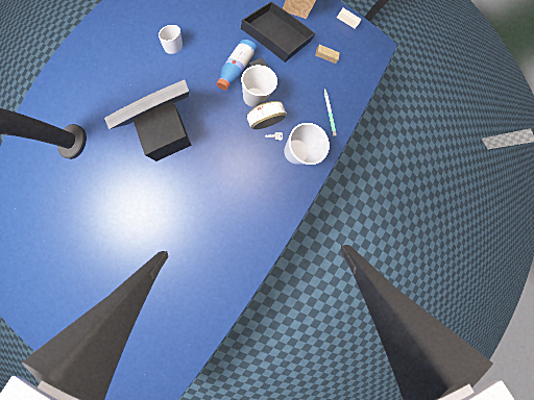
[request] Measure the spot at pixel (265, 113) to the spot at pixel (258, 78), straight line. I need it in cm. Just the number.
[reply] 11
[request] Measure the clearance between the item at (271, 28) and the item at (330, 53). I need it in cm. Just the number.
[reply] 3
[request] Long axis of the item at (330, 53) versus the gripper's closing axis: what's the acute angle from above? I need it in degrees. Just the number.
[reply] 16
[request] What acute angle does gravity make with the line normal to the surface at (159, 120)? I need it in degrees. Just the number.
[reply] 0
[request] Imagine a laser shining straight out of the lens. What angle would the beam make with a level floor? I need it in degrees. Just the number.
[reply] 80
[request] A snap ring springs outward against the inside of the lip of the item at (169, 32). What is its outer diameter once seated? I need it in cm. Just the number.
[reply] 5
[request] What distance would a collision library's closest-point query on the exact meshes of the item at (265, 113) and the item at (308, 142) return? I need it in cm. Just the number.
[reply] 4
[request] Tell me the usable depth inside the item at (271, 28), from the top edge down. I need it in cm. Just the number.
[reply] 4
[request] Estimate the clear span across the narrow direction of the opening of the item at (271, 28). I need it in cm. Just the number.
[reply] 11
